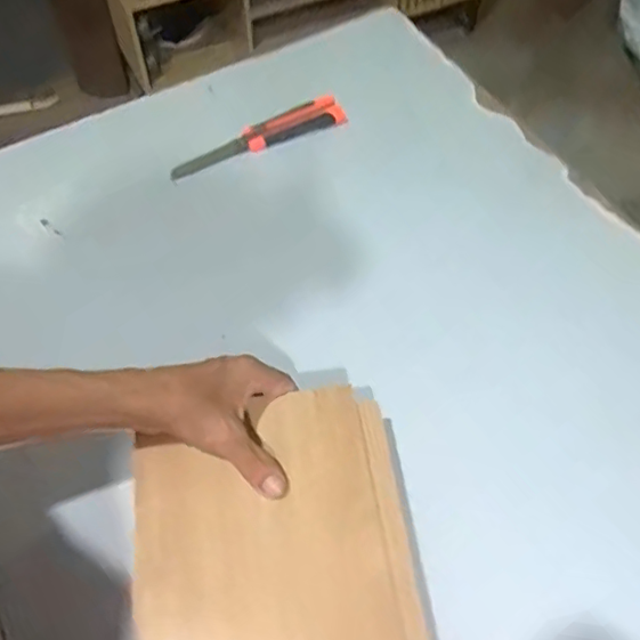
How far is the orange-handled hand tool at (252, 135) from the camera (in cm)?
72.5
